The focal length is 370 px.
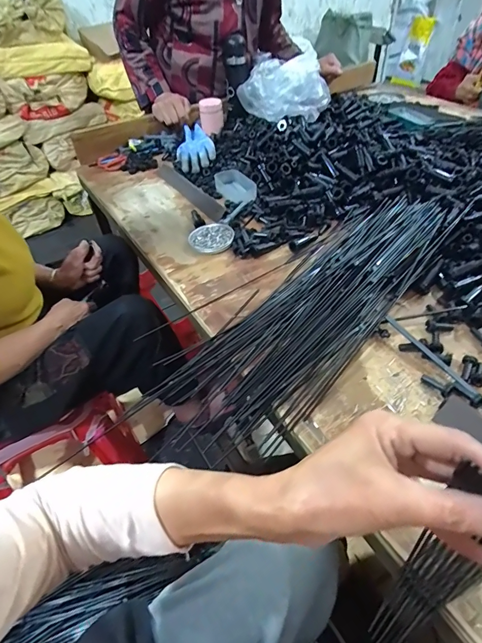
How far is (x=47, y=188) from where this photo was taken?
2.023m

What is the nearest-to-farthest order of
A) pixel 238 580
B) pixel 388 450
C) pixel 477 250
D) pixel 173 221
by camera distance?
pixel 388 450 < pixel 238 580 < pixel 477 250 < pixel 173 221

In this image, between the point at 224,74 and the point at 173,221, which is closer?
the point at 173,221

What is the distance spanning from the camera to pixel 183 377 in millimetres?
507

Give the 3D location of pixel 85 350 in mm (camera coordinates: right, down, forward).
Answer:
(-291, 54, 699)

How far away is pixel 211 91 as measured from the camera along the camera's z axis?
3.592 ft

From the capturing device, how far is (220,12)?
99.2cm

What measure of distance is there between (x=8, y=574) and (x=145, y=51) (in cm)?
117.9

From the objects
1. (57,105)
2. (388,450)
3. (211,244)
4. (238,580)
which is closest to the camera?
(388,450)

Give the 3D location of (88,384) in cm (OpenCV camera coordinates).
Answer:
(-29.4, 12.2, 72.2)

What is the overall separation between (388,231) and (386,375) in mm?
270

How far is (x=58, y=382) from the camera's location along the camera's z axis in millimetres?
695

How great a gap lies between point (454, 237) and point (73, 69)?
1931 mm

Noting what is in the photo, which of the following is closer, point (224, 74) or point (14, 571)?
point (14, 571)

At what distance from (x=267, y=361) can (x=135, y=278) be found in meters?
0.551

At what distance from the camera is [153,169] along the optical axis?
3.248 ft

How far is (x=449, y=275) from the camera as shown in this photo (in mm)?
586

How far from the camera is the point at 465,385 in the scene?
0.469 m

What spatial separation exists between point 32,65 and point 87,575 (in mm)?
2058

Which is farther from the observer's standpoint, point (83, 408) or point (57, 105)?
point (57, 105)

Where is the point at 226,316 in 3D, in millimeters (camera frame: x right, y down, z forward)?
(-24, -8, 597)

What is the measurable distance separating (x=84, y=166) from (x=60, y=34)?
1.176m

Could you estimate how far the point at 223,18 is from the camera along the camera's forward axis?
3.285ft
